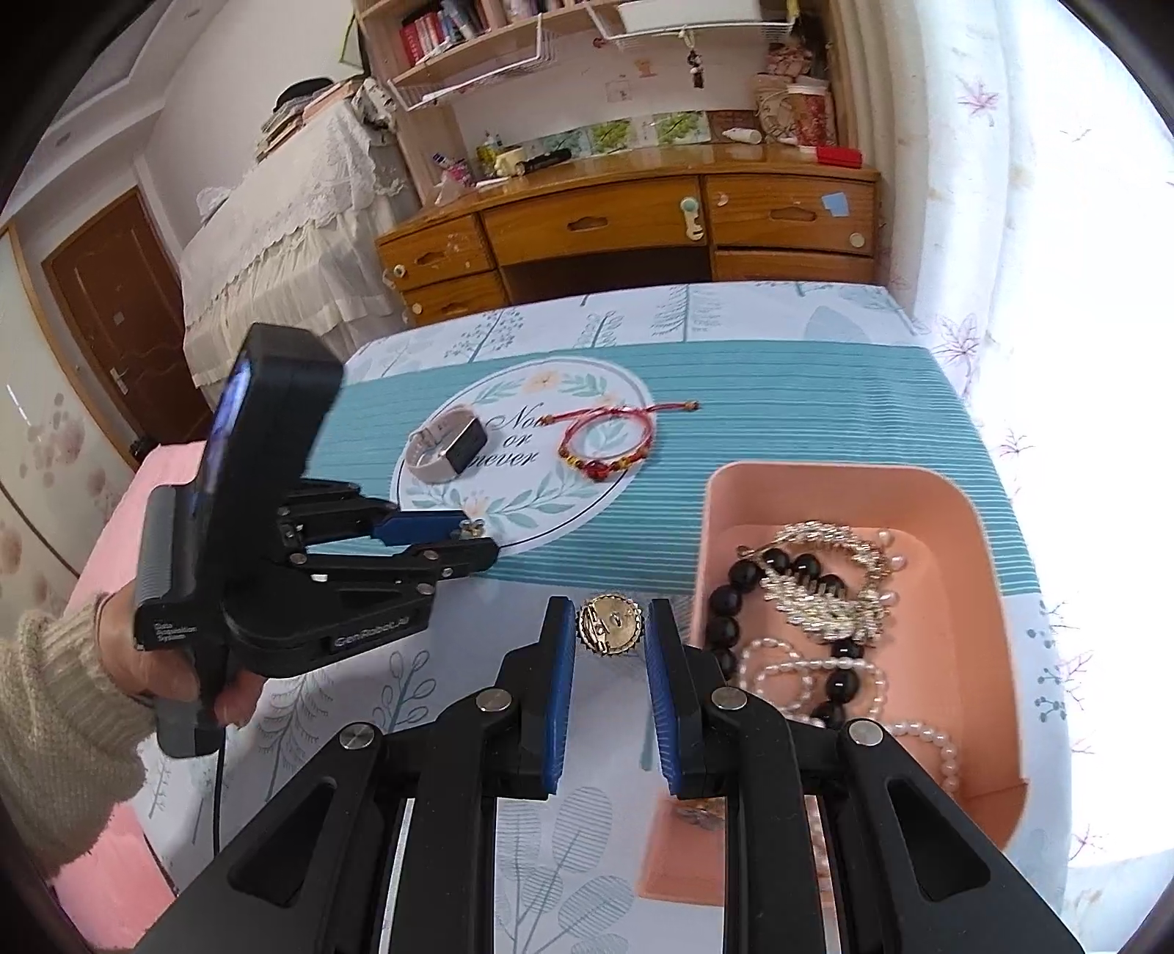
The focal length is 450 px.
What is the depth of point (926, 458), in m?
0.23
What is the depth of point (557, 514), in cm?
26.6
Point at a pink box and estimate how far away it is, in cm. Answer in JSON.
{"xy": [984, 558], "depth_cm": 13.9}
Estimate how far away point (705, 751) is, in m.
0.07
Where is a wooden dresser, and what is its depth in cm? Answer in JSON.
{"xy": [624, 221], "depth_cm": 78.8}
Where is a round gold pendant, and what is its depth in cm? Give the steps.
Location: (611, 624)
Endpoints: (610, 594), (610, 655)
Size in pixels = 655 - 594 = 61 px
Real size ≈ 1.8 cm
Distance = focal length · real size / size in pixels = 450 · 1.8 / 61 = 13.3 cm
